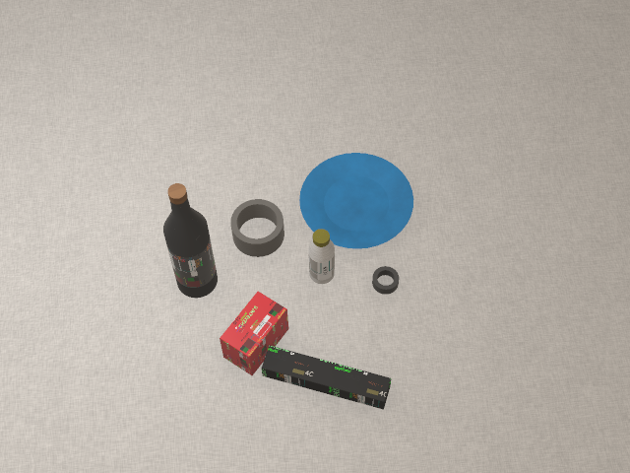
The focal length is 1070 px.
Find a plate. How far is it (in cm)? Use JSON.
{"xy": [356, 200], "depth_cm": 206.5}
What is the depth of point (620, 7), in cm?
231.4
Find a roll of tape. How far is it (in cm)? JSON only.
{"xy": [388, 272], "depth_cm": 197.3}
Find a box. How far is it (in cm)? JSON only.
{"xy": [326, 376], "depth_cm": 184.2}
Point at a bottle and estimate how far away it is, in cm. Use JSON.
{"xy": [321, 257], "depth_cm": 189.4}
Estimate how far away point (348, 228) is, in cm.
203.3
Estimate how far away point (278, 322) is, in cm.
185.5
